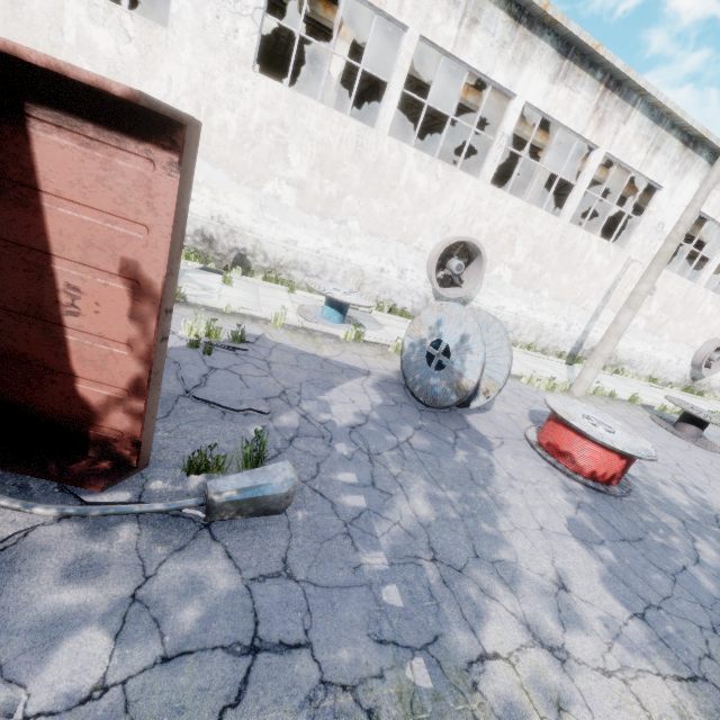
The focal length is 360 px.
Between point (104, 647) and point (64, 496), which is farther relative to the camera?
point (64, 496)

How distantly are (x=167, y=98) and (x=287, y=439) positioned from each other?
989cm

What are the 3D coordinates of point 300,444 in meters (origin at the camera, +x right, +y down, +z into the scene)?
(-0.79, 1.13, 4.79)

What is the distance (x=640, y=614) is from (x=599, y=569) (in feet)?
1.78

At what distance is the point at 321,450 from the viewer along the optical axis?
4.83 metres

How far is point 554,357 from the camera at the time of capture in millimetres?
16672

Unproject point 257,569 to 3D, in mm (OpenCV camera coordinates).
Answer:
(-877, 1787, 3066)

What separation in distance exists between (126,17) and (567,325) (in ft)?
60.2

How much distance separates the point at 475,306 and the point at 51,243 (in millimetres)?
14074

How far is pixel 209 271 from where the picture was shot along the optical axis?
10.8 m

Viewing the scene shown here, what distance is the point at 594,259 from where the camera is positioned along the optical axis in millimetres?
15398

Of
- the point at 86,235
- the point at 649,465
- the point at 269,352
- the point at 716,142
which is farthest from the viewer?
the point at 716,142

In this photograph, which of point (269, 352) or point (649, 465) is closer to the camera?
point (269, 352)

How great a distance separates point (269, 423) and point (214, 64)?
387 inches

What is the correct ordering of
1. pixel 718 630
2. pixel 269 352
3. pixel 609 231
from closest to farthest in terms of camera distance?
pixel 718 630 < pixel 269 352 < pixel 609 231

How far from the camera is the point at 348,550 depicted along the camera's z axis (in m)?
3.54

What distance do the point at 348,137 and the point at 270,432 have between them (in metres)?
9.78

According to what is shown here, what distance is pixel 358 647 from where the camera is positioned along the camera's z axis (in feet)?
9.12

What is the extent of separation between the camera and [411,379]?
7.53 m

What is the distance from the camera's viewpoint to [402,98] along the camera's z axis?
2183cm

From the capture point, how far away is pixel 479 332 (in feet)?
20.5

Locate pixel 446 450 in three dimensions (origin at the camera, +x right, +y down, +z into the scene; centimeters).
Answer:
(142, 149, 594)

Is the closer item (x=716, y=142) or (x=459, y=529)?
(x=459, y=529)
